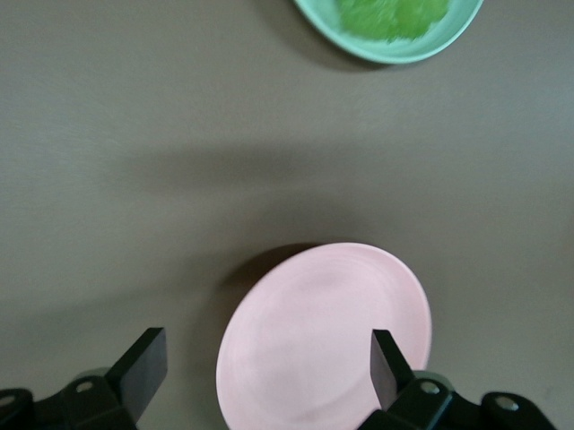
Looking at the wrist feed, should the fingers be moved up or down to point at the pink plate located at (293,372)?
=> down
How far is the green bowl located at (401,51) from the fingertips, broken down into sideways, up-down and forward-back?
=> right 10.3cm / up 19.0cm / forward 14.0cm
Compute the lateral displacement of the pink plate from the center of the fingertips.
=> right 1.4cm
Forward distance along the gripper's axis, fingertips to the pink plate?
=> ~13.7cm
